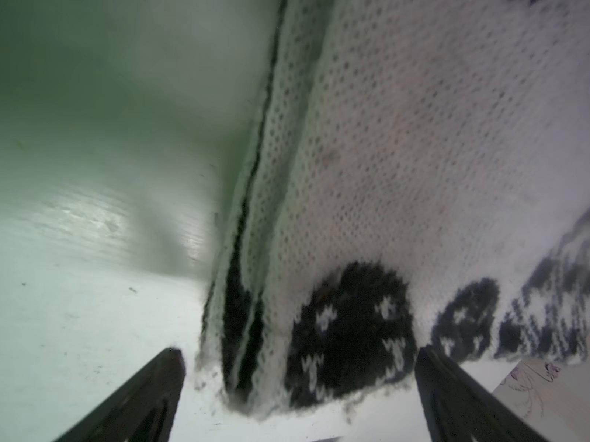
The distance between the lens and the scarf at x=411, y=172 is 3 in.
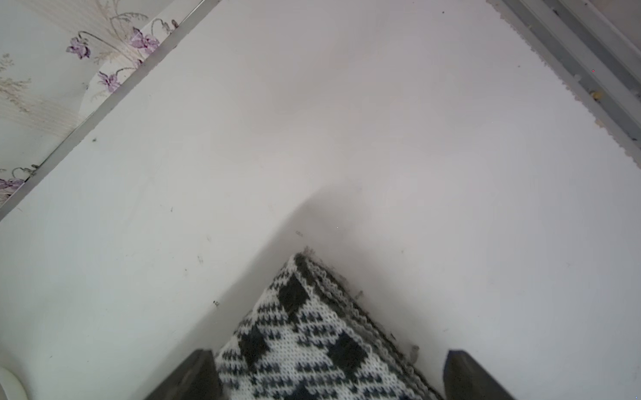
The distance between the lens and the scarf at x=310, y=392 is 7 in.
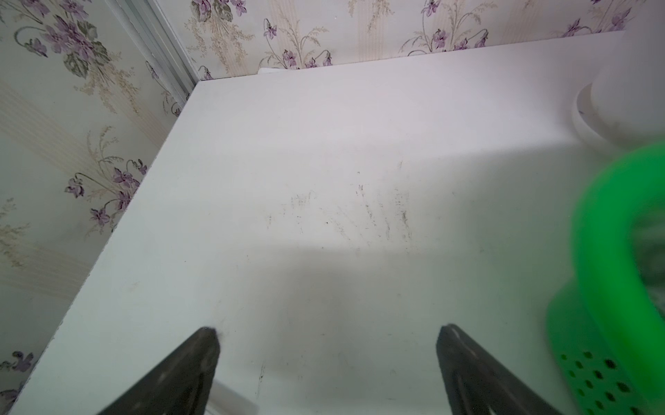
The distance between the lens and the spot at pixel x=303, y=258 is 8 in.
